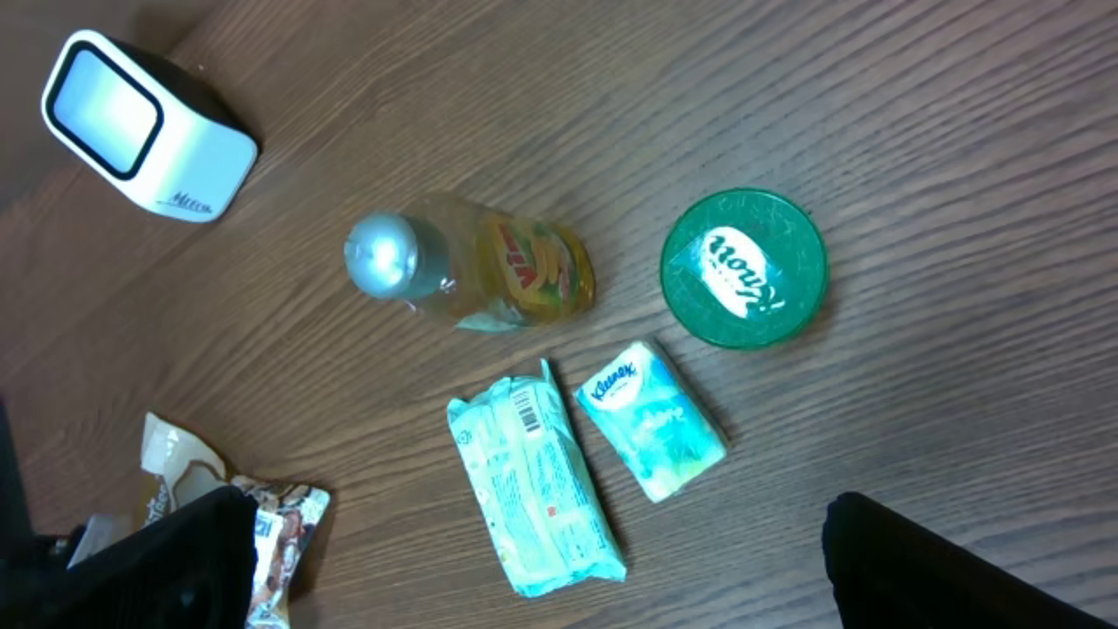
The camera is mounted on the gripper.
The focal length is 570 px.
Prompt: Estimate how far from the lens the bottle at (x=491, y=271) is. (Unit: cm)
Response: It's roughly 23.4 cm from the lens.

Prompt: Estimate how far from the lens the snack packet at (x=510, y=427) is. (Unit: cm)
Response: It's roughly 33.6 cm from the lens.

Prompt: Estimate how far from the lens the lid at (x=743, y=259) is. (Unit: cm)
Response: It's roughly 22.3 cm from the lens.

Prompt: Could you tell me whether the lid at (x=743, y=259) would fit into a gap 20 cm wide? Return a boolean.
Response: true

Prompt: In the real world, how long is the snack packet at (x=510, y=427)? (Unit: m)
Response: Maybe 0.122 m.

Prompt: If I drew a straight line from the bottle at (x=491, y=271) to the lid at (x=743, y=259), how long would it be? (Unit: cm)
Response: I get 10.1 cm.

